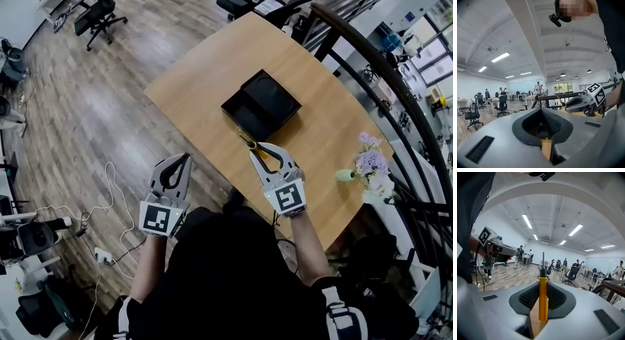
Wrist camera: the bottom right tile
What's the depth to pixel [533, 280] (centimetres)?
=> 215.0
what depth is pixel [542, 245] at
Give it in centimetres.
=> 562.1
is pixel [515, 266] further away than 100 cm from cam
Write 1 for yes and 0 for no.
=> 1
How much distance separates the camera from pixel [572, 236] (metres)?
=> 3.972
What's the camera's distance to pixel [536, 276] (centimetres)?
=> 266.5
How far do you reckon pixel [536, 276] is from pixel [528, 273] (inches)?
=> 22.8
